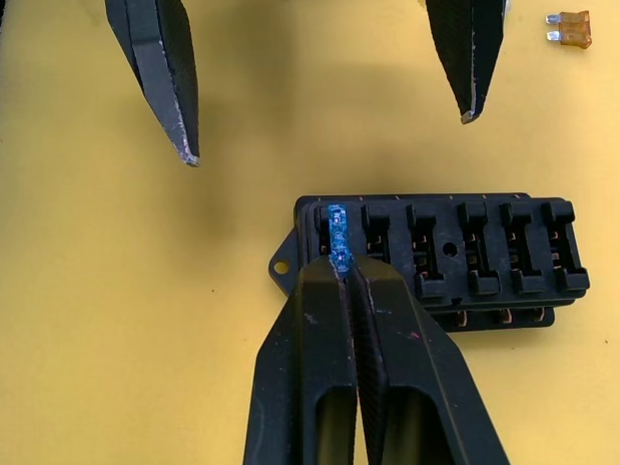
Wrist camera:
Euclidean distance the surface at 239,279 to the surface at 379,284 = 7.4 centimeters
est. distance the surface at 564,245 to the surface at 49,105 = 19.3 centimeters
depth of the surface at 379,284 = 7.6 centimeters
sensor-to-surface at 213,297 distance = 13.7 centimeters
the surface at 541,204 camera depth = 13.4 centimeters
the surface at 239,279 range from camera = 14.0 centimeters
estimated depth of the surface at 606,323 = 15.0 centimeters
